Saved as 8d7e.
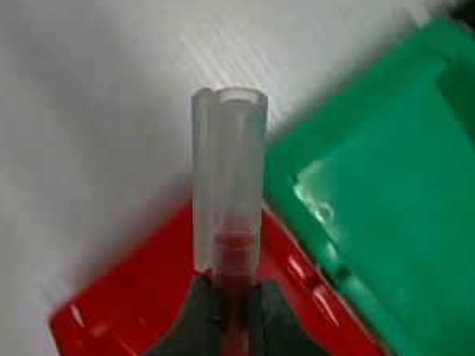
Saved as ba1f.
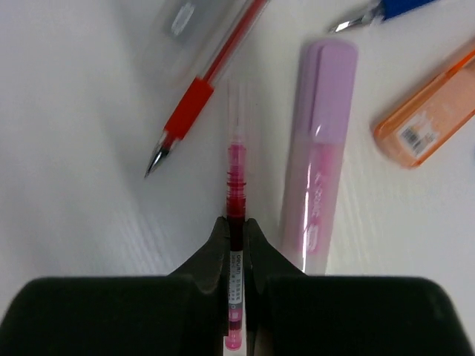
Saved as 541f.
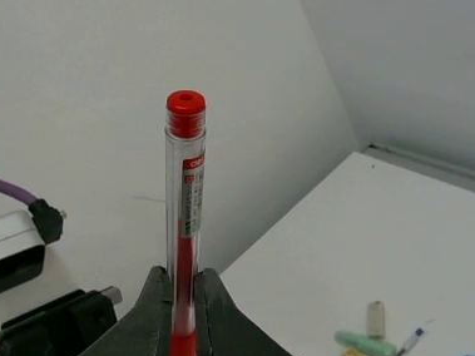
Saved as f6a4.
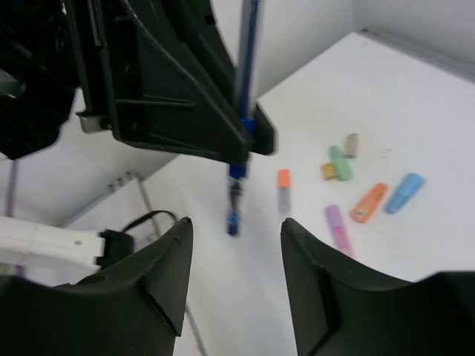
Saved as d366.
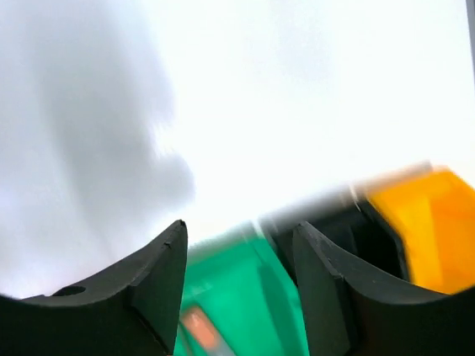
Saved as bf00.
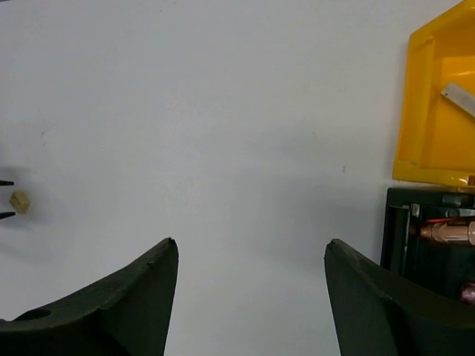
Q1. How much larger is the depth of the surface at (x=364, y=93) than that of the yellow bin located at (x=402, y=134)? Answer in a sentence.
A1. Along the depth axis, the surface at (x=364, y=93) lies beyond the yellow bin located at (x=402, y=134) by 5.2 cm.

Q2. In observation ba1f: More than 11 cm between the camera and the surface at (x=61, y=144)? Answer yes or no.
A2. Yes.

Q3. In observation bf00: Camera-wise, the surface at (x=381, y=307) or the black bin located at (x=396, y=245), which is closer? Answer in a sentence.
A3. Between the surface at (x=381, y=307) and the black bin located at (x=396, y=245), the one closer to the camera is the surface at (x=381, y=307).

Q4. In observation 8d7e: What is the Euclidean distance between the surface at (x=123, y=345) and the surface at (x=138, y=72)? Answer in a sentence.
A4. The segment joining the surface at (x=123, y=345) and the surface at (x=138, y=72) has a length of 13.9 cm.

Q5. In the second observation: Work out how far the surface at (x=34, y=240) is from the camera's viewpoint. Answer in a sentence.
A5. The surface at (x=34, y=240) lies at roughly 15.0 cm from the camera.

